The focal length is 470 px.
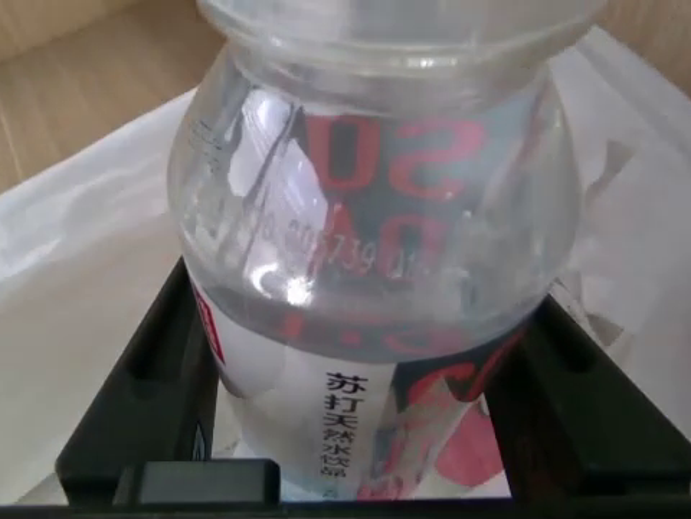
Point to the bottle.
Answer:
(379,247)

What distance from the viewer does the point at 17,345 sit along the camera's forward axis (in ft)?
0.635

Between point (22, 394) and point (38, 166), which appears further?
point (38, 166)

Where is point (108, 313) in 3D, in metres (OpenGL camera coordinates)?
(-0.110, -0.025, -0.209)

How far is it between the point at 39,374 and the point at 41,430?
24 mm

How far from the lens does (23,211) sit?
172 millimetres

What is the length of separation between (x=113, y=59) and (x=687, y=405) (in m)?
0.446

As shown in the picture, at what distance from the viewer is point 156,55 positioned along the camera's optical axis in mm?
380

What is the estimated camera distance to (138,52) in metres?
0.384

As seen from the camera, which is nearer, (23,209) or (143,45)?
(23,209)

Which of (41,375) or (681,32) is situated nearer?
(41,375)

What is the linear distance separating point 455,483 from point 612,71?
9.32 inches

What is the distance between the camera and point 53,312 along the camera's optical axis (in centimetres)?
19.7

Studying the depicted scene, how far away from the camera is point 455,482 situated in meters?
0.189

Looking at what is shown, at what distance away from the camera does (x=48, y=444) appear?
19.3 centimetres

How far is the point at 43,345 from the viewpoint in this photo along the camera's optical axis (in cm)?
19.8

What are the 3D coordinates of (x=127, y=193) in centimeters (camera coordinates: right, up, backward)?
(-9.1, 2.7, -18.8)
